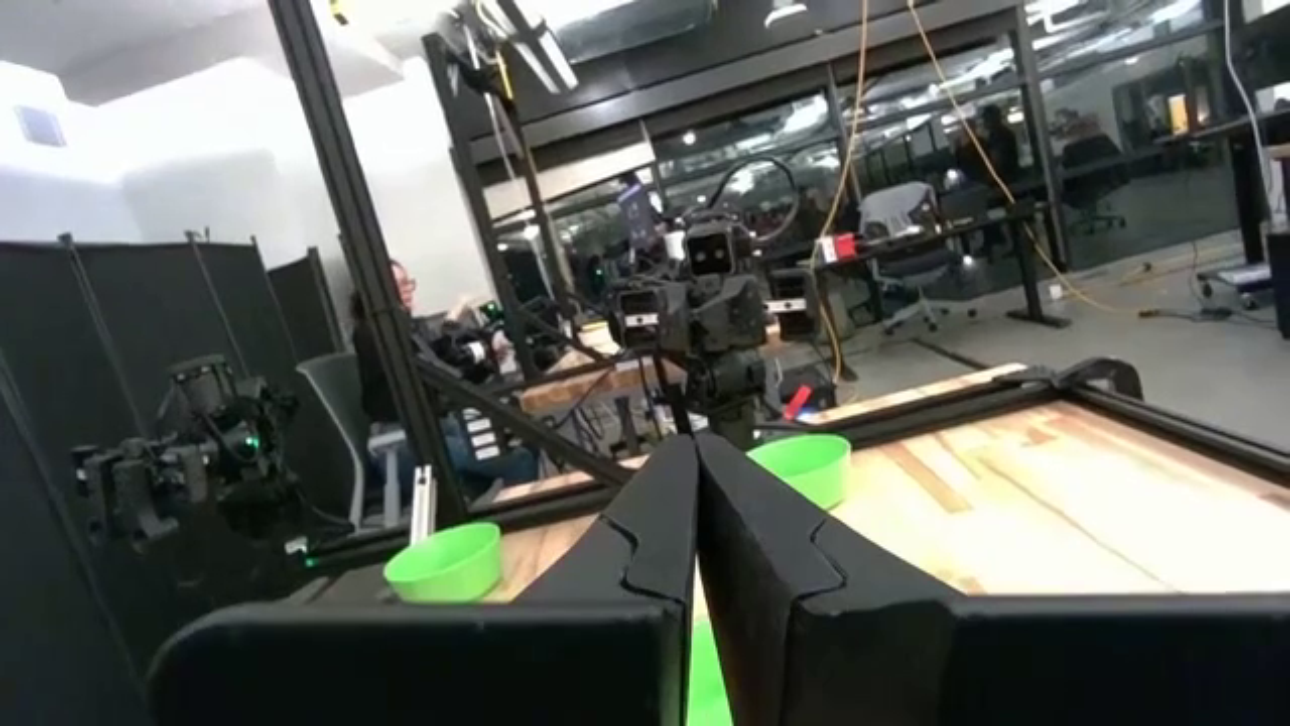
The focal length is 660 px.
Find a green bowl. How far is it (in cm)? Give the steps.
Location: (446, 571)
Opposite edges: (390, 562), (500, 562)
Size in the image = 500 - 390 = 110 px
Physical size ≈ 11.1 cm
Distance from the camera = focal length × physical size / size in the image = 660 × 11.1 / 110 = 66.6 cm
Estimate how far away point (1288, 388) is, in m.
2.161
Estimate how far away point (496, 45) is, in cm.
302.6
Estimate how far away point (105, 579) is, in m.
2.139
